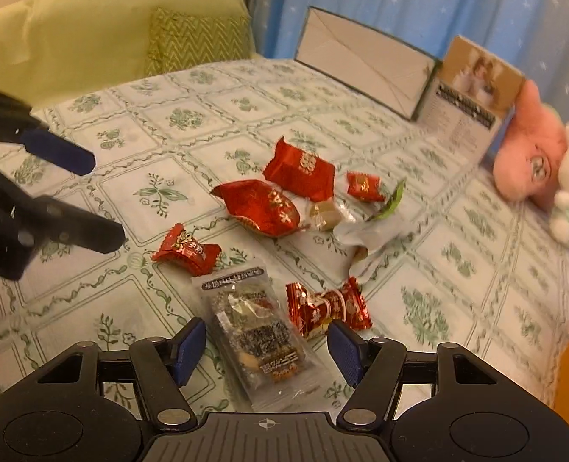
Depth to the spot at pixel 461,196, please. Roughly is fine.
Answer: 34 centimeters from the camera.
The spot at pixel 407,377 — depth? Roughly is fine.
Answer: 8 centimeters, roughly.
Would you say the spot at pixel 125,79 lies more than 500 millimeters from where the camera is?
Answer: yes
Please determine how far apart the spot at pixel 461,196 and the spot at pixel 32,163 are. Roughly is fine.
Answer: It comes to 45 centimeters.
